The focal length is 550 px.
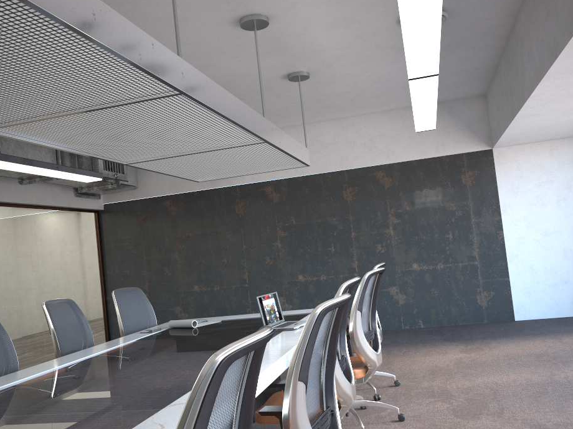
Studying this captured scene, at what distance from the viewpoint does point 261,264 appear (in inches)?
352

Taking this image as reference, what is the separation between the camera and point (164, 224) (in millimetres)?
9408

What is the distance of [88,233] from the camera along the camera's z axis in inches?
370

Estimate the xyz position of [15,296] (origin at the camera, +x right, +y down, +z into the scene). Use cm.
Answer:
(-371, 112, 762)

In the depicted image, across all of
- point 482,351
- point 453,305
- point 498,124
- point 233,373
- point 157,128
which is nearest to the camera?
point 233,373

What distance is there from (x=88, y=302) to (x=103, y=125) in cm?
624

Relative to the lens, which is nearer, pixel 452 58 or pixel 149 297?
pixel 452 58

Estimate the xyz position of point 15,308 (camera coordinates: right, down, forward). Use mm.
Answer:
(-3693, 1289, 7590)

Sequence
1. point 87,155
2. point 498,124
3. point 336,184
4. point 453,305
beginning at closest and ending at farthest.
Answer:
point 87,155, point 498,124, point 453,305, point 336,184

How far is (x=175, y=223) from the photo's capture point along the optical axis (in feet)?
30.7

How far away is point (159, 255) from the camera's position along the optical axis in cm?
942

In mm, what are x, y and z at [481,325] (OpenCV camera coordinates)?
(2806, 1597, 7872)

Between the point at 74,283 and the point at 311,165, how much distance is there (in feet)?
13.9

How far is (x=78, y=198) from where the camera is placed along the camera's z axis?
29.7ft

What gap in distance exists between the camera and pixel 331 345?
7.77ft

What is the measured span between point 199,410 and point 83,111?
246 centimetres

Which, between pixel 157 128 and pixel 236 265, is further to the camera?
pixel 236 265

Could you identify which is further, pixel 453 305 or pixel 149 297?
pixel 149 297

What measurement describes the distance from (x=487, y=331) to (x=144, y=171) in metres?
6.04

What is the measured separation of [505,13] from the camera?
5.16 meters

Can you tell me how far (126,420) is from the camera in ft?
7.35

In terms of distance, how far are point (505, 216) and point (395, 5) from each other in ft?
14.5

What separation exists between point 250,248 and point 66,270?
114 inches
